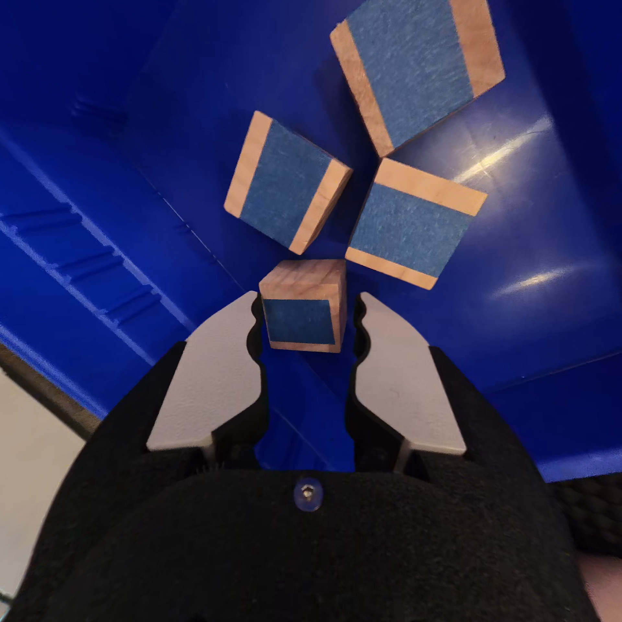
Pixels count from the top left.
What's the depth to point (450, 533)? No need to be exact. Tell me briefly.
That's 2 inches.

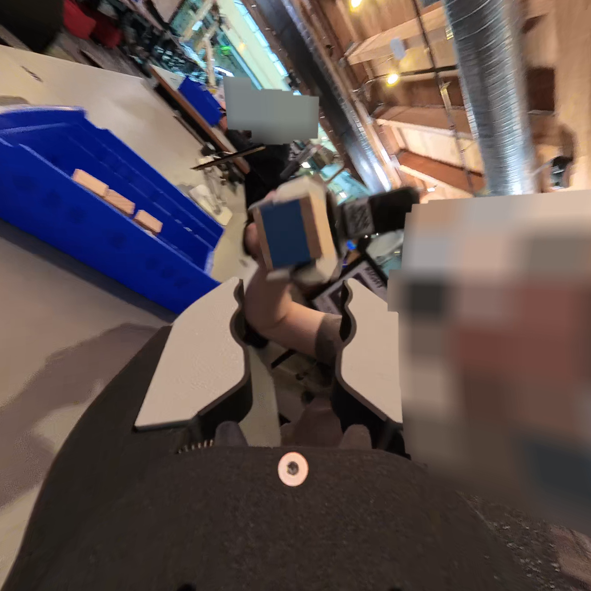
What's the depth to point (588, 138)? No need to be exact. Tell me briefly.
That's 77 inches.

